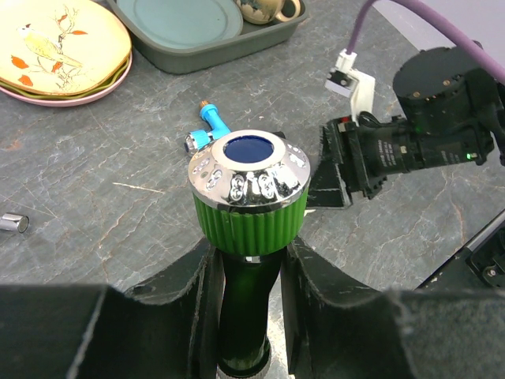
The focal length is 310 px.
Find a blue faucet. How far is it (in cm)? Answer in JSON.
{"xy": [199, 138], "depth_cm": 42.5}
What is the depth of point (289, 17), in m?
0.610
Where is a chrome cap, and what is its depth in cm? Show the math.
Pixel: (249, 171)
Edge pixels: (188, 171), (309, 171)
Size in pixels = 309 − 188 = 121 px
Physical size ≈ 3.7 cm
Depth = focal length × physical size ÷ size in pixels = 310 × 3.7 ÷ 121 = 9.5 cm
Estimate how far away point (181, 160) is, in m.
0.445
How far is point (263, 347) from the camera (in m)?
0.133
